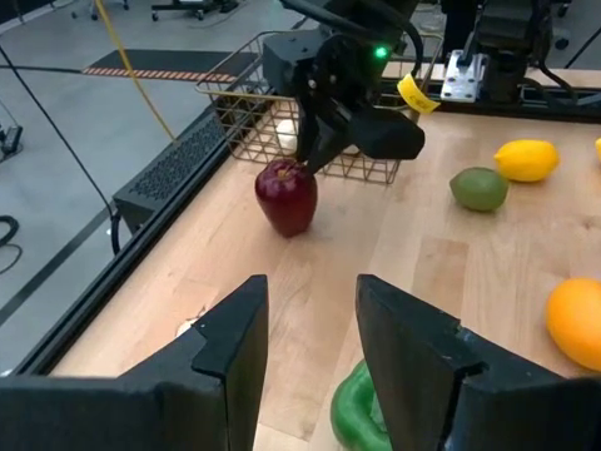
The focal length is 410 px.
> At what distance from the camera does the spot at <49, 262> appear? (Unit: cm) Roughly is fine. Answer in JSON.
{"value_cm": 169}
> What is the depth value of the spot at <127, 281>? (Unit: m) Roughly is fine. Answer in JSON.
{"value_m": 0.45}
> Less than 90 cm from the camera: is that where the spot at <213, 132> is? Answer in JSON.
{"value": false}
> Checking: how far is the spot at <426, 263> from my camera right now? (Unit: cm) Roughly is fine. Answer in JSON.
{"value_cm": 43}
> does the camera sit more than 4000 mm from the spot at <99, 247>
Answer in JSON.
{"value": false}
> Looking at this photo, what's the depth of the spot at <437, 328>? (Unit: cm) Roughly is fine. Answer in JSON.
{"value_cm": 7}
